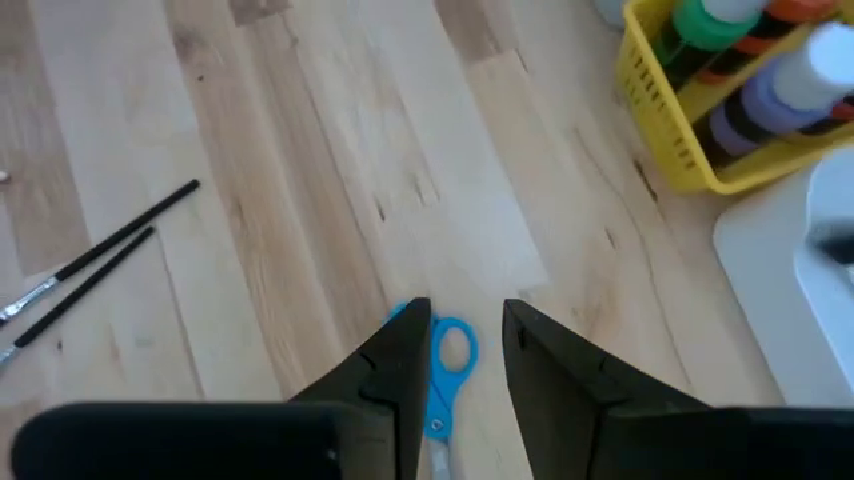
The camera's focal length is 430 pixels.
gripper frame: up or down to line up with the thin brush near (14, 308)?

down

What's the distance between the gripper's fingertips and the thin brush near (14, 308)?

0.312 m

